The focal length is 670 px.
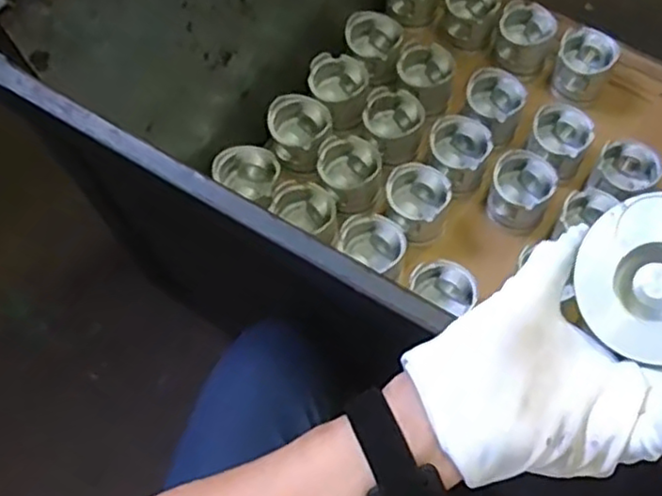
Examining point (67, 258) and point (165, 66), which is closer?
point (165, 66)

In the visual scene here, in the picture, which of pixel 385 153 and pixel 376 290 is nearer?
pixel 376 290

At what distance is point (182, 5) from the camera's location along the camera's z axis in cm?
81.1

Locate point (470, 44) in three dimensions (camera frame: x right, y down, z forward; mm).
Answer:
(239, -345, 1142)

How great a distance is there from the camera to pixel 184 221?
3.814ft

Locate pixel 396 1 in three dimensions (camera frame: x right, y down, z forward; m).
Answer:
(0.116, -0.424, 1.180)

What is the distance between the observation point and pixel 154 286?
1.196 metres

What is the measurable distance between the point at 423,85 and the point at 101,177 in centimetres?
50.8

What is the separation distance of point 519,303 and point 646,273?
0.084m

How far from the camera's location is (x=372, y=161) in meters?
1.007

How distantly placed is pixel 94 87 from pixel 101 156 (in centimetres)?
27.3

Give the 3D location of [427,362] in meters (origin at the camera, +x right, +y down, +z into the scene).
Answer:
(0.048, 0.056, 0.324)

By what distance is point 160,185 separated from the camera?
1099 millimetres

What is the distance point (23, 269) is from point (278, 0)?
695 mm

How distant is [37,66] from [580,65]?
782 millimetres

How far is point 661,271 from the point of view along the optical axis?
0.355m

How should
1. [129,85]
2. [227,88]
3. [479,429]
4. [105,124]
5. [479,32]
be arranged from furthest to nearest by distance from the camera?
[479,32]
[227,88]
[129,85]
[105,124]
[479,429]

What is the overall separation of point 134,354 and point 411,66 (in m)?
0.710

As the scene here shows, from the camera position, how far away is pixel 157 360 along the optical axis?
1.262 metres

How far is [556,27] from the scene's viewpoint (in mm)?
1087

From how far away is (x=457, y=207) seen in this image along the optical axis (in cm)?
101.7

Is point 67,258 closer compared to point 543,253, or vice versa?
point 543,253

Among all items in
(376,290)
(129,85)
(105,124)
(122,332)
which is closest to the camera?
(376,290)
